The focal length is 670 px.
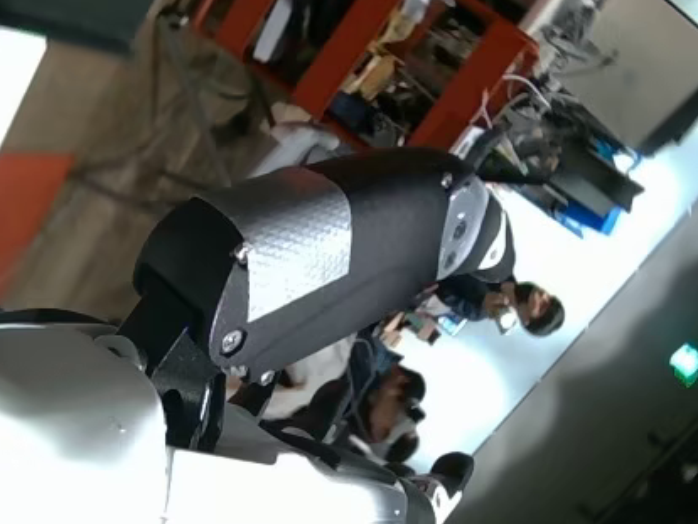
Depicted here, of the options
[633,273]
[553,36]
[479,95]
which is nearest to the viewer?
[479,95]

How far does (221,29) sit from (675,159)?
4233mm

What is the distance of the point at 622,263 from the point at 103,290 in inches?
157.45

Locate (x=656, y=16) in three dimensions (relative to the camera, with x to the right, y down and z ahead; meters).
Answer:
(0.775, -0.621, 1.657)

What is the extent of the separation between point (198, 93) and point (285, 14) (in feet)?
1.339

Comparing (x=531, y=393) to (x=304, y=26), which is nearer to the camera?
(x=304, y=26)

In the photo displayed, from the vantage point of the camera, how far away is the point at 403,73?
159.8cm

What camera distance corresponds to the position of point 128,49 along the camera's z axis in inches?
16.14

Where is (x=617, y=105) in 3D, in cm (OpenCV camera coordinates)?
(76.1, -44.5, 187.7)

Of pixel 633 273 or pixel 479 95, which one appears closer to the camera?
pixel 479 95

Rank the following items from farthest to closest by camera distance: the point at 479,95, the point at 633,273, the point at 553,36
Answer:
1. the point at 633,273
2. the point at 553,36
3. the point at 479,95

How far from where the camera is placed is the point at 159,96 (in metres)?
1.701

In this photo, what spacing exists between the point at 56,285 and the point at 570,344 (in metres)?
4.124

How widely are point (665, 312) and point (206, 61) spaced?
4.269 metres

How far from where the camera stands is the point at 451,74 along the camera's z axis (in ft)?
5.057

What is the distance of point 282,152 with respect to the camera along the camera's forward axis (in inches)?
62.31

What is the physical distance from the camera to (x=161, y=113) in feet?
5.748

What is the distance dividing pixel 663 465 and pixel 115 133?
471.7 cm

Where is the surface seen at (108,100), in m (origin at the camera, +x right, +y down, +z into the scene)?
(-0.571, -0.385, 1.540)

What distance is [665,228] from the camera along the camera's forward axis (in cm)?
485.9

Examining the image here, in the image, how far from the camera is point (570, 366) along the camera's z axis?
200.66 inches

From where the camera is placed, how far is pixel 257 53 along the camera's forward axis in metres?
1.531

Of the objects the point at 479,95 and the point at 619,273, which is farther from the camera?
the point at 619,273
